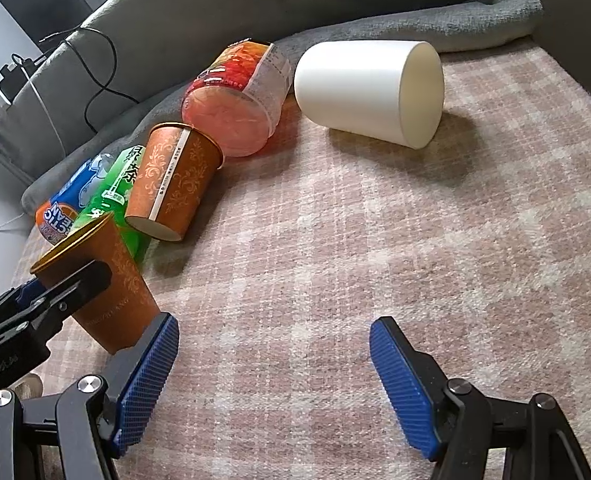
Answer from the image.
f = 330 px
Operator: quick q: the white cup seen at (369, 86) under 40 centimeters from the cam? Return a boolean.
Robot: true
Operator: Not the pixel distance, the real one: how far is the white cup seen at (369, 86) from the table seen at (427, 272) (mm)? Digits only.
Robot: 114
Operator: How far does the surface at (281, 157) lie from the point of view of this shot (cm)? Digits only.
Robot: 26.9
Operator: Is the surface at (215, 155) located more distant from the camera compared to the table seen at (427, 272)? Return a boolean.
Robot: true
